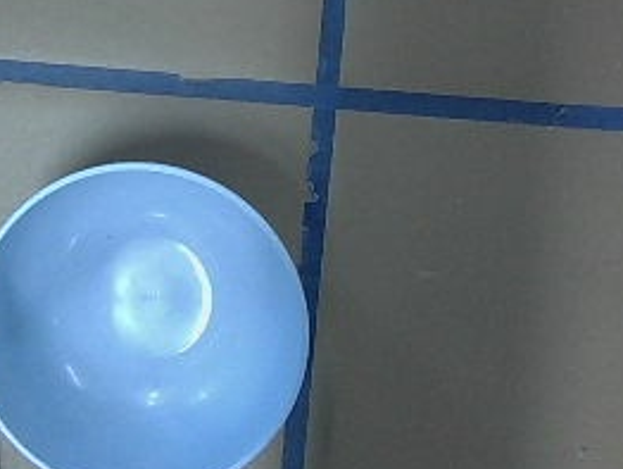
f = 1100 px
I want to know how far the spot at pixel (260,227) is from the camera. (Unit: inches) 17.3 in.
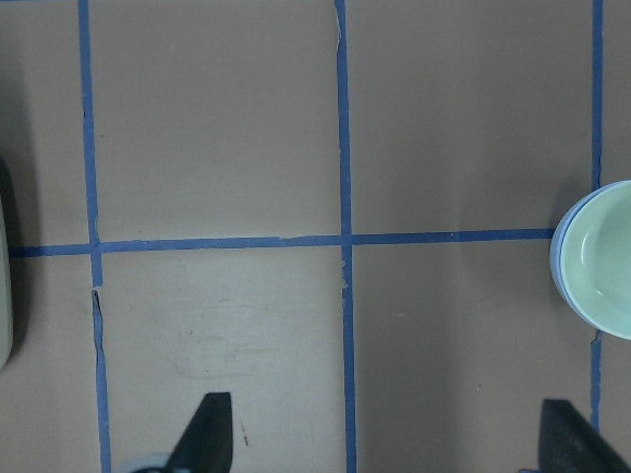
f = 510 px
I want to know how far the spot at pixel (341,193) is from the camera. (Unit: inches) 19.0 in.
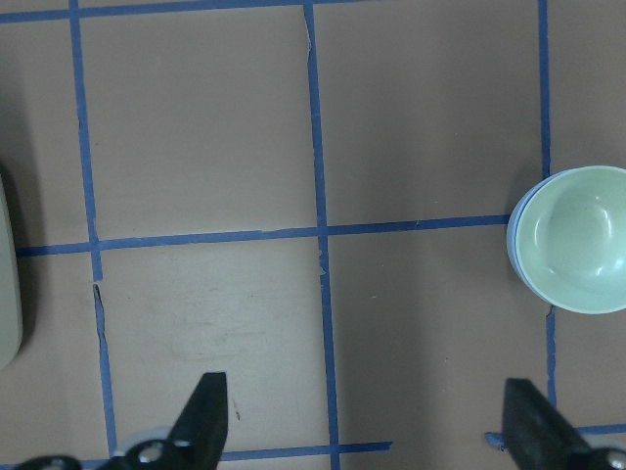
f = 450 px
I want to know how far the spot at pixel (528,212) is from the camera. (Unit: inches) 17.7 in.
